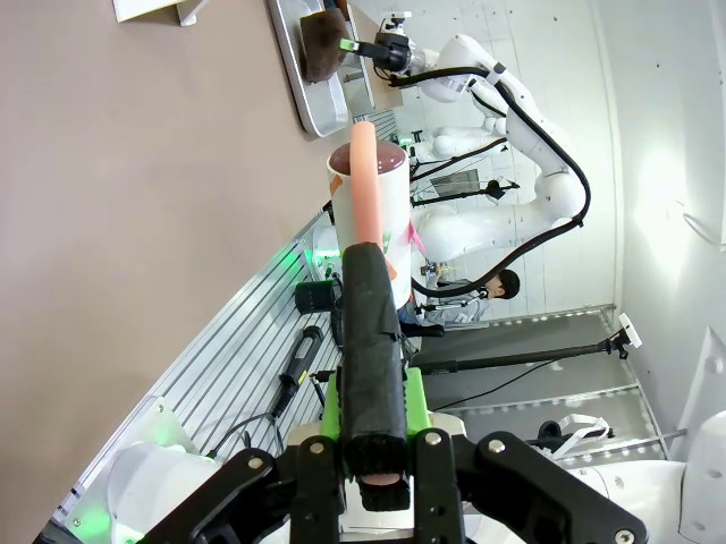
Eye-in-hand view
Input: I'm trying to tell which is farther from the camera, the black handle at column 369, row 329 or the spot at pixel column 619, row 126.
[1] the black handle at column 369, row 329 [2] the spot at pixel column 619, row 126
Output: 2
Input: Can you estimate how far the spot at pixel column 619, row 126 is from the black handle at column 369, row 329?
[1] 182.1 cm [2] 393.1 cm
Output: 2
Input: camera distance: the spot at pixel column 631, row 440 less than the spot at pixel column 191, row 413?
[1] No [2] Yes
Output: 1
